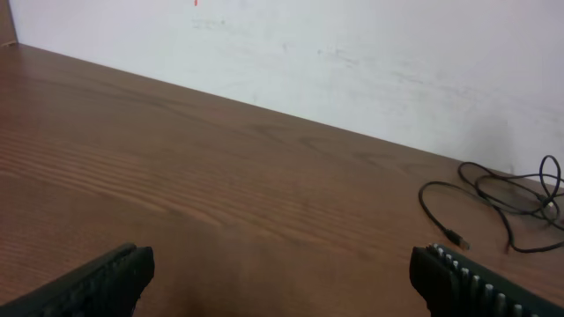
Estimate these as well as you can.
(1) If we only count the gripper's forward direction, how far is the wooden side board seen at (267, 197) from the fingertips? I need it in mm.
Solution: Around 246 millimetres to go.
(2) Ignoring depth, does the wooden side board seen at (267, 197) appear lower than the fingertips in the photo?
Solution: No.
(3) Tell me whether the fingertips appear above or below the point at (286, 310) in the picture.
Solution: In the picture, the fingertips are above the point at (286, 310).
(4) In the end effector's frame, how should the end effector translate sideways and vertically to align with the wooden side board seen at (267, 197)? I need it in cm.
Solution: Move 2.2 centimetres to the left and 14.0 centimetres down.
